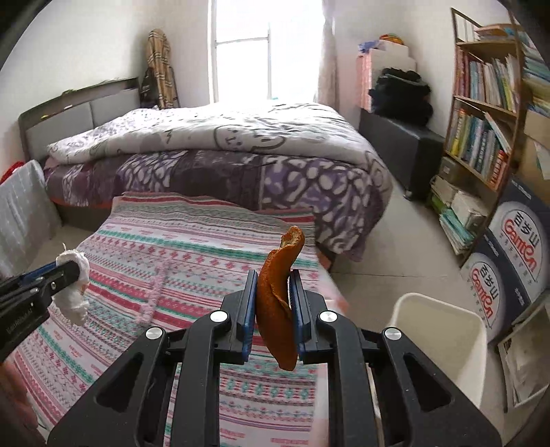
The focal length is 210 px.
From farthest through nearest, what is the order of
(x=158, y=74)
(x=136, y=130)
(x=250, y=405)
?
(x=158, y=74), (x=136, y=130), (x=250, y=405)

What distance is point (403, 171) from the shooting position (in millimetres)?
1079

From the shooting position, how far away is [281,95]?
2184 millimetres

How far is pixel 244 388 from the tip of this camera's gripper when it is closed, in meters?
0.181

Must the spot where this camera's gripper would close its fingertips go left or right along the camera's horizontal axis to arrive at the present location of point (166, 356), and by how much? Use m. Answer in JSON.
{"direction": "left", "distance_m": 0.042}

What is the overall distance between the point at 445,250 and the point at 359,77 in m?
1.947

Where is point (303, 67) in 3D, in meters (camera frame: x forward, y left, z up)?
(1.919, -0.316, 1.793)

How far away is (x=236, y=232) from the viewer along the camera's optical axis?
43.0 centimetres

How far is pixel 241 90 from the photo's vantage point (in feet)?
7.235

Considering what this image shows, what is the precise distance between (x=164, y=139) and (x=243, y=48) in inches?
86.68

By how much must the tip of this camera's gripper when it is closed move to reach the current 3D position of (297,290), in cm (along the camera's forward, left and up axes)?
(-3.0, -1.0, 0.5)

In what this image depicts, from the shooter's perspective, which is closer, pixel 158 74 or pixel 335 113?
pixel 335 113

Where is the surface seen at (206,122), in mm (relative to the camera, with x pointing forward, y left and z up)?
(629, 233, 343)

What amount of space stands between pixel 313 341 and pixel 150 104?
267.9cm

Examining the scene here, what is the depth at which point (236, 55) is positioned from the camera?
75.27 inches

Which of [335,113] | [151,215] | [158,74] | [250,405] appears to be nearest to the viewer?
[250,405]

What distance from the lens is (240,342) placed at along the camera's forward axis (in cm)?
7.0

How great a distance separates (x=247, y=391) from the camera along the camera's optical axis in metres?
0.196

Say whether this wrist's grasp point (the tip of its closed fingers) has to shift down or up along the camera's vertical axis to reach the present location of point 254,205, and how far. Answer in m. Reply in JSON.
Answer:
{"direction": "up", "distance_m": 0.084}

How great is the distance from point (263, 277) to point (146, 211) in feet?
1.686

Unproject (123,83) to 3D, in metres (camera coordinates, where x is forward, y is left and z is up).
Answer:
(1.436, 1.629, 1.516)

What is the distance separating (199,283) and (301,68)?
2.505m

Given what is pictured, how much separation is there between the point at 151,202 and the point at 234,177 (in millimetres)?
258

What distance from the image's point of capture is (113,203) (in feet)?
1.823

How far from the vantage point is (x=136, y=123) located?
4.262ft

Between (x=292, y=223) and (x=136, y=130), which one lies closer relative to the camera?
(x=292, y=223)
